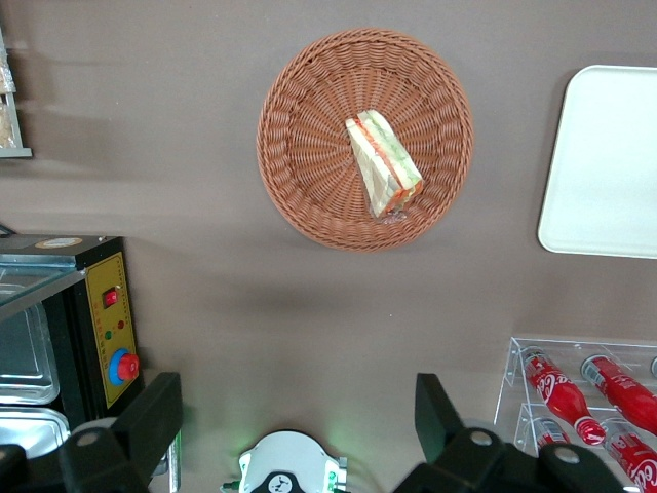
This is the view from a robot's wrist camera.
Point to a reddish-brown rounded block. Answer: no reddish-brown rounded block in this image
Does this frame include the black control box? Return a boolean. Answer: true
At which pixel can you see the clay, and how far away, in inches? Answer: not in frame
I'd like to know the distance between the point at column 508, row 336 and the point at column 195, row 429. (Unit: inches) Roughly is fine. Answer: approximately 23in
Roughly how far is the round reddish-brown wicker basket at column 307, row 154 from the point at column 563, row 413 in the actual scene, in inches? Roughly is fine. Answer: approximately 19in
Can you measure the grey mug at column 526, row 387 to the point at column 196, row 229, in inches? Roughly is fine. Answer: not in this picture
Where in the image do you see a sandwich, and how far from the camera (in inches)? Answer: column 384, row 165, 19in
